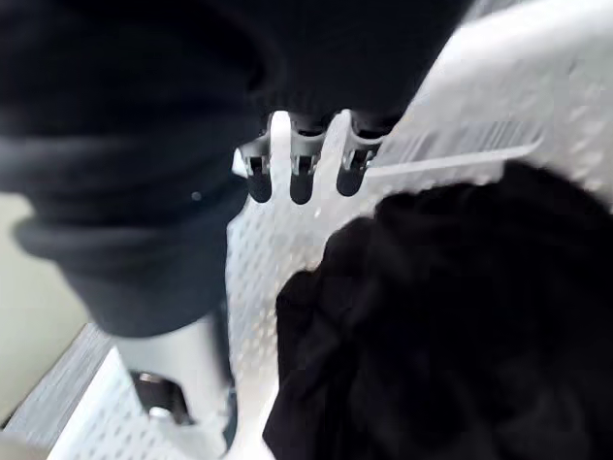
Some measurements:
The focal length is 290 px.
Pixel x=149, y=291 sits 6.2 cm from the camera.
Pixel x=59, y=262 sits 5.9 cm from the camera.
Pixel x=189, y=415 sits 9.8 cm from the camera.
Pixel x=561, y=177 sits 10.2 cm from the camera.
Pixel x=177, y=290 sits 6.5 cm from the camera.
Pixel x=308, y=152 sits 13.6 cm from the camera.
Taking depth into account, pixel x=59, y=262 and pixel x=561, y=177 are 14.6 cm apart.
